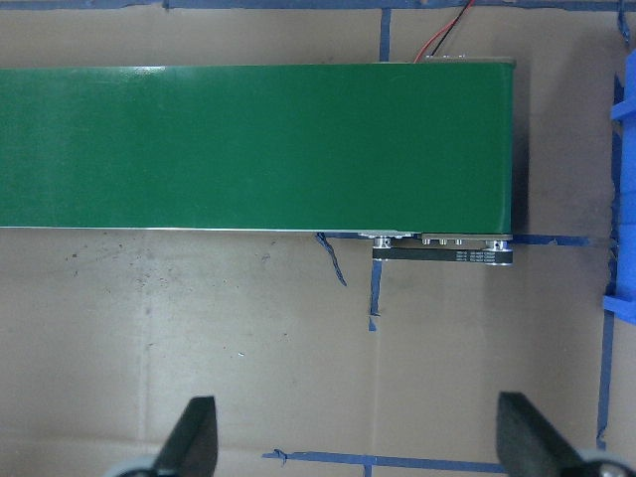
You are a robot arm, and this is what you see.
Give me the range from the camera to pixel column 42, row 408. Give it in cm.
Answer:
The camera is 51.4 cm from pixel column 42, row 408.
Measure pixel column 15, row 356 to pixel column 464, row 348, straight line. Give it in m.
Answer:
About 0.493 m.
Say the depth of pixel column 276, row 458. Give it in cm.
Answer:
It's roughly 50.2 cm from the lens.
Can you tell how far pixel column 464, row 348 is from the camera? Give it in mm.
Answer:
483 mm from the camera.
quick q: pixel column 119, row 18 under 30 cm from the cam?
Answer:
No.
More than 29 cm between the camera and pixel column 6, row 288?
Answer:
Yes.
